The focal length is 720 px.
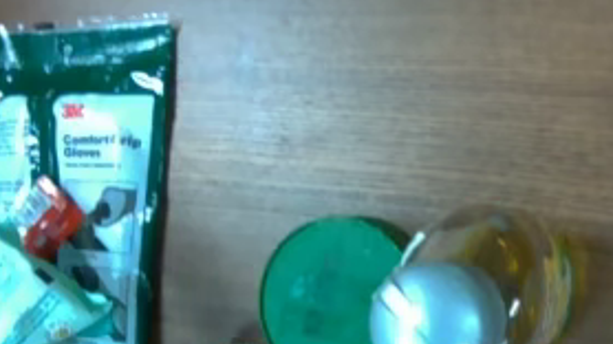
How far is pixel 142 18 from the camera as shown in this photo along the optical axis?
427 millimetres

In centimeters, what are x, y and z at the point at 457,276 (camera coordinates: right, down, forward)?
(3.6, 2.5, 16.7)

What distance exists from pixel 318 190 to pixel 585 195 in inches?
5.23

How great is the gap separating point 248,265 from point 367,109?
0.103 metres

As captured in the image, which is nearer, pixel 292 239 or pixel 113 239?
pixel 292 239

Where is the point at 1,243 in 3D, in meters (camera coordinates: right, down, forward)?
(-0.155, 0.038, 0.395)

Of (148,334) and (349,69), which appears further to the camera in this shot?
(148,334)

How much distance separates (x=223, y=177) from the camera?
15.54 inches

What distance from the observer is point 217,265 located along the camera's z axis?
0.391 metres

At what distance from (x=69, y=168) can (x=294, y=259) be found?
198 millimetres

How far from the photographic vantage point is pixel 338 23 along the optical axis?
374 millimetres

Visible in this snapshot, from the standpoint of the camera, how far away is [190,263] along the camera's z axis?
398mm

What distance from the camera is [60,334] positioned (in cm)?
39.0

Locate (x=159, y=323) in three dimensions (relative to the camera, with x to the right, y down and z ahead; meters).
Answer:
(-0.079, 0.084, 0.404)

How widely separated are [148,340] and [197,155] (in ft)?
0.347

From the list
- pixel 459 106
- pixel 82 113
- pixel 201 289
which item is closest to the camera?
pixel 459 106

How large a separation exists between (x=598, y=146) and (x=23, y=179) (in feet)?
1.048

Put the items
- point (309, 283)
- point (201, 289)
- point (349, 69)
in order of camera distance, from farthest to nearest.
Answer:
point (201, 289) > point (349, 69) > point (309, 283)

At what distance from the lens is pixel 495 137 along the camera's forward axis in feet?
1.082

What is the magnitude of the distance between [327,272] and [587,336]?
0.126 m

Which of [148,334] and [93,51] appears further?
[93,51]

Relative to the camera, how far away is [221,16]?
40.6cm

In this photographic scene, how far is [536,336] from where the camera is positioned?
0.209m
